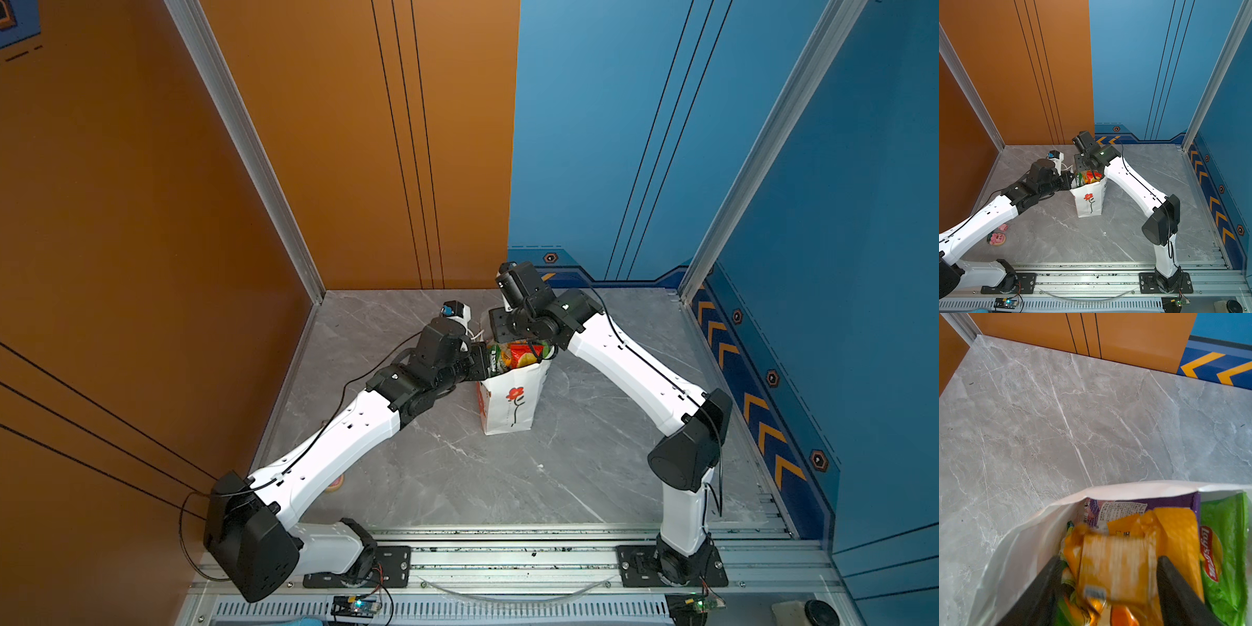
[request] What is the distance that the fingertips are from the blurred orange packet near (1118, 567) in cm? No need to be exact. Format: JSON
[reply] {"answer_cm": 1}
